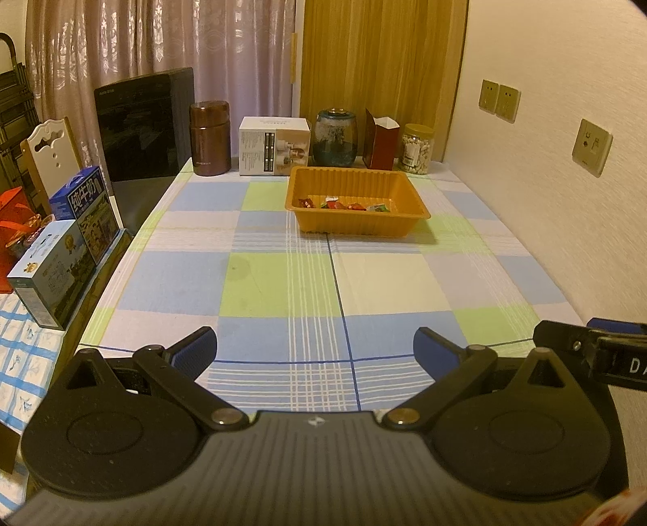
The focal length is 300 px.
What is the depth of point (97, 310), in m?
0.38
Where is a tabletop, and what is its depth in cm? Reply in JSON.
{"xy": [282, 283], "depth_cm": 46.4}
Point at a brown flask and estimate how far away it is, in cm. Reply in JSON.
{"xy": [210, 138], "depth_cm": 69.8}
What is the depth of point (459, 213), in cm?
67.8
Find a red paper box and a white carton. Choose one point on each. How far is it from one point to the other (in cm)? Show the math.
Red paper box: pixel (381, 139), depth ≈ 76.1 cm
White carton: pixel (274, 146), depth ≈ 72.6 cm
Offset across the image ≈ 28.2 cm
Depth offset = 76.1 - 72.6 = 3.5 cm
Total distance = √(offset across the image² + depth offset²) = √(28.2² + 3.5²) = 28.4 cm
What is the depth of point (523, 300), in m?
0.45
